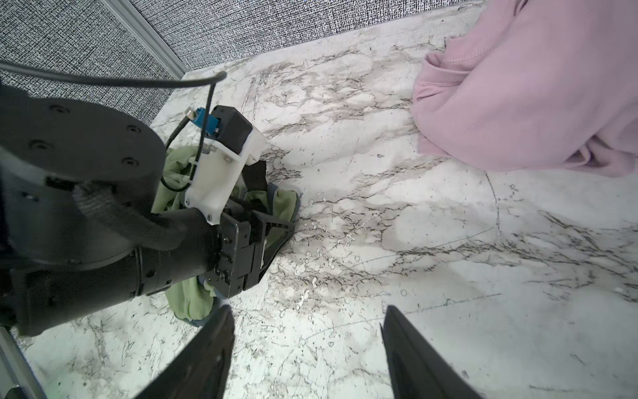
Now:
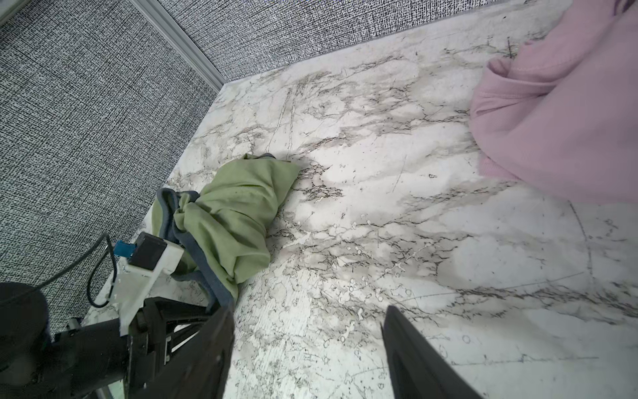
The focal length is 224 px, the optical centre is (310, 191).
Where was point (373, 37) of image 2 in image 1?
[333, 33]
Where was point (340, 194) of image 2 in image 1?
[299, 175]
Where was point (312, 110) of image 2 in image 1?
[275, 98]
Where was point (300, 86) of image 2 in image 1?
[264, 76]
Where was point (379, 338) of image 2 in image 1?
[331, 303]
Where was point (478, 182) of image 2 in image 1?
[417, 159]
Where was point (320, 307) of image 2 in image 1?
[277, 280]
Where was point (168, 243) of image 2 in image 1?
moved
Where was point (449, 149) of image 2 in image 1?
[394, 132]
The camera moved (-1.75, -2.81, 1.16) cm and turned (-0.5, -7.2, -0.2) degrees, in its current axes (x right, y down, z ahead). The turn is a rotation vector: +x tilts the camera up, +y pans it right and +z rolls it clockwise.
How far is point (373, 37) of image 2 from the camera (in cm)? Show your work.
In image 1: (333, 33)
Lens distortion: small, but non-square pixels can throw off triangulation
Depth ≈ 47.1 cm
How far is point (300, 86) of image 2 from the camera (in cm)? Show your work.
In image 1: (264, 76)
Lens distortion: small, but non-square pixels can throw off triangulation
Depth ≈ 49.5 cm
